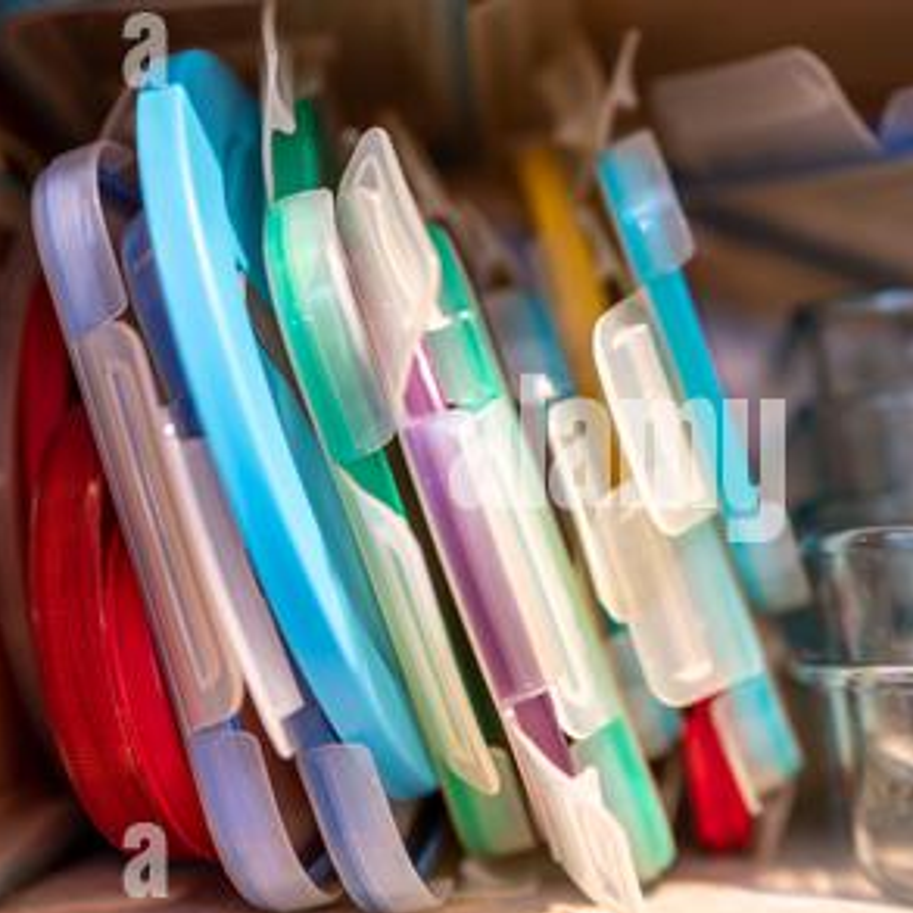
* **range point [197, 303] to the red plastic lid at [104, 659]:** 8.3 centimeters
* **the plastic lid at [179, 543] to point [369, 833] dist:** 7.1 centimeters
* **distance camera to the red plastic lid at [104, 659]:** 42.7 centimeters
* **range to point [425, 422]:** 41.6 centimeters
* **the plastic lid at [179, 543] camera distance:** 41.1 centimeters
